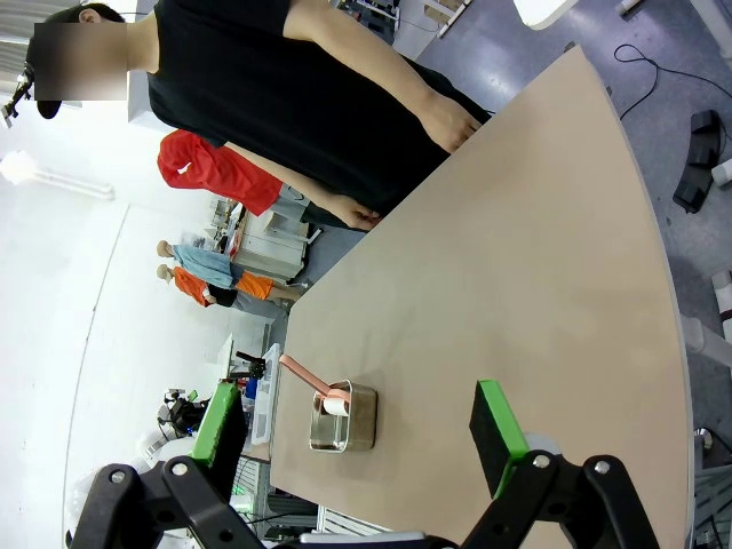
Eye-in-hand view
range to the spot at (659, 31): 108 centimeters
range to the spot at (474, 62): 233 centimeters
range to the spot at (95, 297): 408 centimeters
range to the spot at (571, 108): 43 centimeters
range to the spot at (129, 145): 406 centimeters
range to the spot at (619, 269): 34 centimeters
